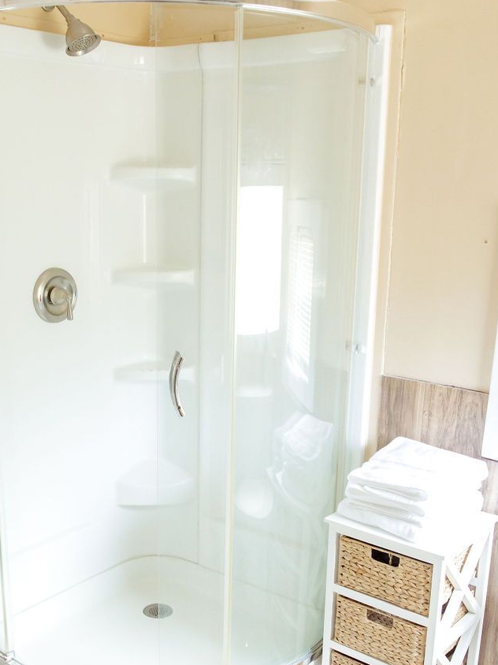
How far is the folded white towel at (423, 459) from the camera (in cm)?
232.4
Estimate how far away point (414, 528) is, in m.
2.19
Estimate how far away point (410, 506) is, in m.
2.23
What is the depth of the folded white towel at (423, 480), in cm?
223.6
